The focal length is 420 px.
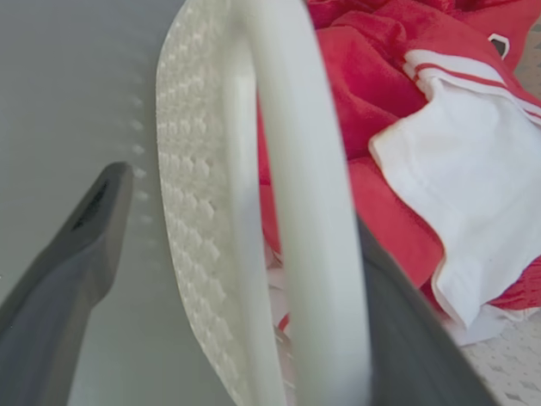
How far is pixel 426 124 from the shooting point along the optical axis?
0.567ft

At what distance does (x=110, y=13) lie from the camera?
0.178 metres

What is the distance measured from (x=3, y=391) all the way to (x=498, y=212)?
0.204 meters

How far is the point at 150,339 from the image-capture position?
8.06 inches

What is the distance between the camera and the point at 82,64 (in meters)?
0.174

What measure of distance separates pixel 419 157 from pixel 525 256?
0.088 meters

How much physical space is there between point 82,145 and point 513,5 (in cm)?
23.0

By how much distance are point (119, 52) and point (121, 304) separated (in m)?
0.120

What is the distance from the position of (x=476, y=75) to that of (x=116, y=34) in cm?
16.0

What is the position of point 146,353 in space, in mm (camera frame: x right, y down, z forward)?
(-60, 73, 204)

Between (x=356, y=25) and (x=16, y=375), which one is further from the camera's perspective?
(x=356, y=25)

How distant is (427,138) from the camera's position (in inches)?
6.88

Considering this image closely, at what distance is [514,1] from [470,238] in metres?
0.131

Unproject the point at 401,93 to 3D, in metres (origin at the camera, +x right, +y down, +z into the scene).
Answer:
(0.054, -0.046, 0.180)

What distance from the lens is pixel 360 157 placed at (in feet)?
0.568

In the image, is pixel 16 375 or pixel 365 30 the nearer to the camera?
pixel 16 375

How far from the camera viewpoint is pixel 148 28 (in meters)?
0.187

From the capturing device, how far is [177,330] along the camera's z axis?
212 millimetres

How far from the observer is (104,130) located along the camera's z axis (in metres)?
0.184

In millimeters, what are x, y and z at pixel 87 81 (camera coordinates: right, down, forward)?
(-83, -55, 177)

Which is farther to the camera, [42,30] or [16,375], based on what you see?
[42,30]
